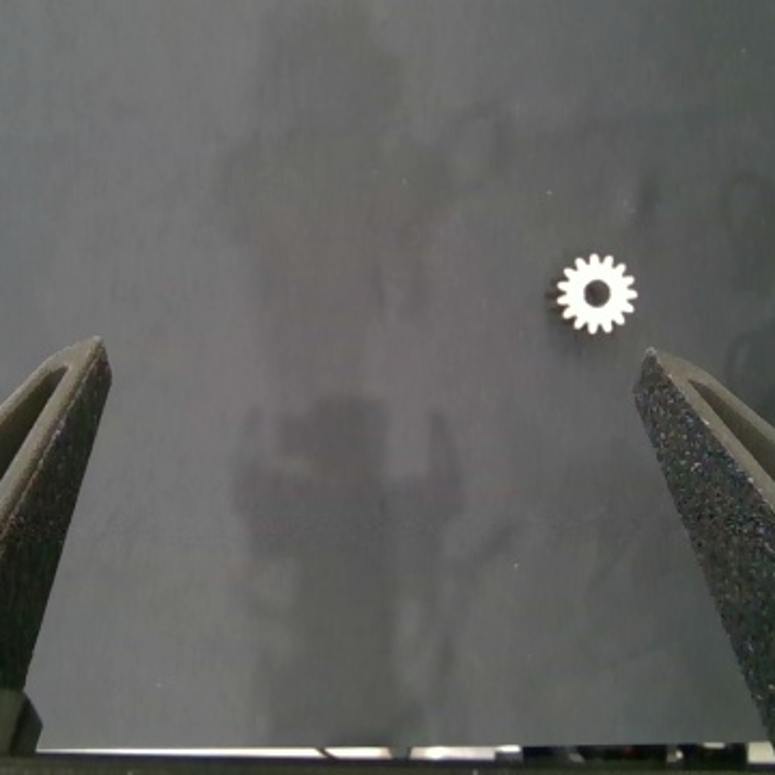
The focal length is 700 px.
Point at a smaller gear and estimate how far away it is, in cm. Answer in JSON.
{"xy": [599, 293], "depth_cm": 38.7}
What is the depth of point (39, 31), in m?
0.417
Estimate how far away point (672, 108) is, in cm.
40.0
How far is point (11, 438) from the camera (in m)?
0.098
